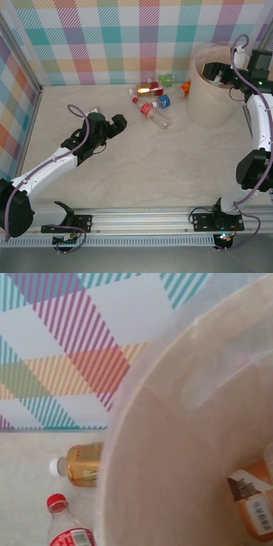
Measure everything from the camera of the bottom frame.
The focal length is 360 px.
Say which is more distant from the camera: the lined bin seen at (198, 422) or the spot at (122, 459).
the lined bin seen at (198, 422)

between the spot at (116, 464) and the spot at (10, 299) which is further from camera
the spot at (10, 299)

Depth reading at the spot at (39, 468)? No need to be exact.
623 mm

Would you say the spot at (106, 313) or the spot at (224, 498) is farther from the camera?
the spot at (106, 313)

